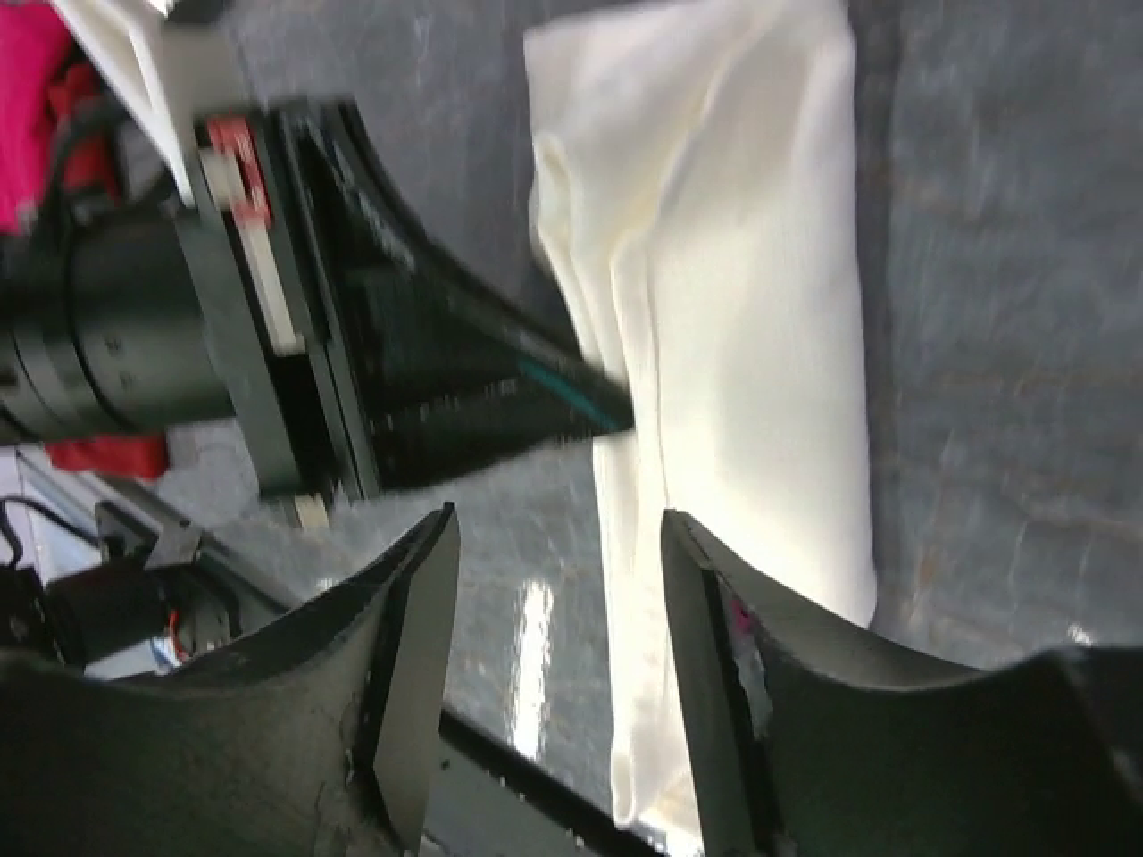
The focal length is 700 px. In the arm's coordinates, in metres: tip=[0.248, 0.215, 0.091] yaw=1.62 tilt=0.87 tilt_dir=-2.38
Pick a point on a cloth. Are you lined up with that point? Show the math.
Cloth: pixel (697, 232)
Spot straight below the gripper: (700, 457)
Gap right in the image ~ -0.003 m
Gap up in the image ~ 0.062 m
Image right, in the arm's axes = (cos(yaw), sin(yaw)) = (cos(1.62), sin(1.62)) = (-0.049, 0.999)
Image up, in the arm's axes = (-sin(yaw), cos(yaw)) = (-0.999, -0.049)
Move = gap right * image right + gap up * image up = -0.003 * (-0.049, 0.999) + 0.062 * (-0.999, -0.049) = (-0.062, -0.006) m
Goal = tip + move = (0.248, 0.215) + (-0.062, -0.006) = (0.186, 0.209) m
Distance to move = sqrt((-0.062)**2 + (-0.006)**2) = 0.062 m
Lined up (within 0.02 m)? 0.062 >= 0.02, so no
